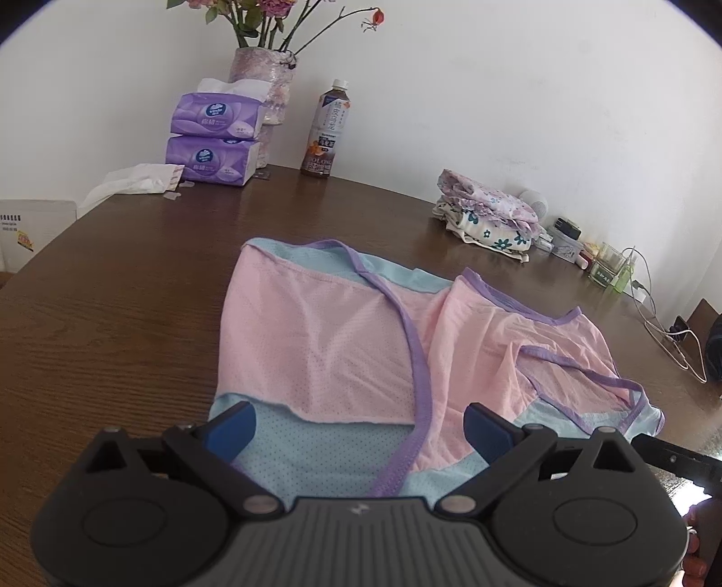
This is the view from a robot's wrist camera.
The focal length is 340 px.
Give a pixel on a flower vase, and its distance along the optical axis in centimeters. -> (266, 86), 41 cm
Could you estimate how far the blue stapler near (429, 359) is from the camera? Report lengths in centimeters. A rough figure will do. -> This photo doesn't show any blue stapler.
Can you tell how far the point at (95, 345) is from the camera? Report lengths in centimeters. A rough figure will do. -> About 17 cm.
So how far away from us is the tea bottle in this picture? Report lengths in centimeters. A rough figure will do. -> About 56 cm.
